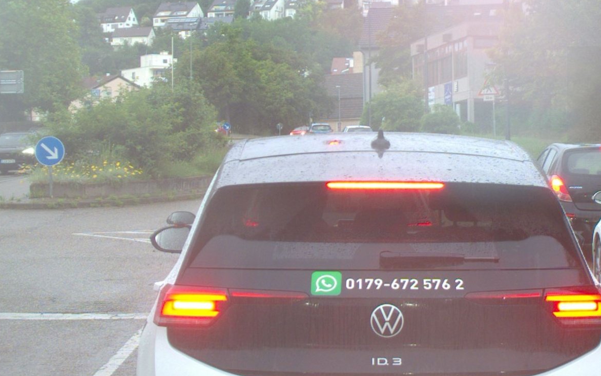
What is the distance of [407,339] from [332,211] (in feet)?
1.61

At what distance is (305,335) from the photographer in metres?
5.81

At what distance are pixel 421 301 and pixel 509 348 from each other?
0.34 metres

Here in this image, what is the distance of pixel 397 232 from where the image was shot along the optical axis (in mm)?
5797

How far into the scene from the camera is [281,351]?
5.79 m

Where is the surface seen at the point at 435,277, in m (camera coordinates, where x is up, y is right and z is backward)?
(-0.29, 0.45, -5.80)

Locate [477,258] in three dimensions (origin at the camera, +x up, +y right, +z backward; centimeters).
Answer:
(-24, 60, -590)

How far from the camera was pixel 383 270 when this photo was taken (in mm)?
5812

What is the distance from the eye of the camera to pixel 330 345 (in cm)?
579

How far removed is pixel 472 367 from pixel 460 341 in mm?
106

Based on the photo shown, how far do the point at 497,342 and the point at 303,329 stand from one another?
0.65m

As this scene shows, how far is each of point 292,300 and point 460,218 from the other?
24.0 inches

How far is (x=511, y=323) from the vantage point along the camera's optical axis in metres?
5.76

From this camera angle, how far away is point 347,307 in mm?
5817

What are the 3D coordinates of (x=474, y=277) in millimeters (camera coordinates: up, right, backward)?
(-295, 575, -5798)

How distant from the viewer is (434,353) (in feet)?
18.9

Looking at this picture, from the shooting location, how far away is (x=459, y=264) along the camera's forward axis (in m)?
5.79

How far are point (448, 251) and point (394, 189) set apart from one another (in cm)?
27
